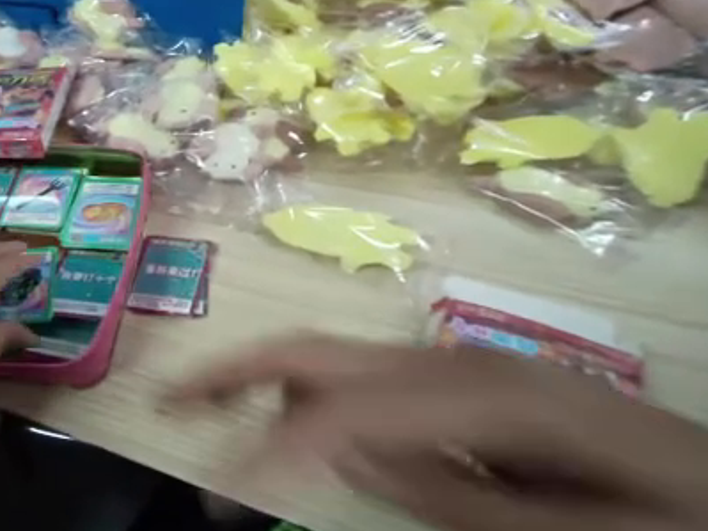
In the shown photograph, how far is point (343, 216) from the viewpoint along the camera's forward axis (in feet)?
1.578

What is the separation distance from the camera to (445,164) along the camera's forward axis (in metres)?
0.576

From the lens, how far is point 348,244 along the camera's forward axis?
474 millimetres

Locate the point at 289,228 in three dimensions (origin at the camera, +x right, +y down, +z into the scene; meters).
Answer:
(-0.046, -0.036, 0.469)

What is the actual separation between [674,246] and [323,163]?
27.0cm

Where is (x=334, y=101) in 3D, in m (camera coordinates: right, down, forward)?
(-0.009, -0.197, 0.530)

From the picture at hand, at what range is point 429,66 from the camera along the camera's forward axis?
1.669ft

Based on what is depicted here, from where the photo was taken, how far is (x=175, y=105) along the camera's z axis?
485 millimetres

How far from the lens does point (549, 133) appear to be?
58.0 centimetres

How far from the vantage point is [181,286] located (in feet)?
1.435

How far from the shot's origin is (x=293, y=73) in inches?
21.20

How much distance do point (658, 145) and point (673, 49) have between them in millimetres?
113

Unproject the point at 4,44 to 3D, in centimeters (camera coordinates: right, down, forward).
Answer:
(-37.2, -32.6, 51.0)

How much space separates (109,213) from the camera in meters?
0.430
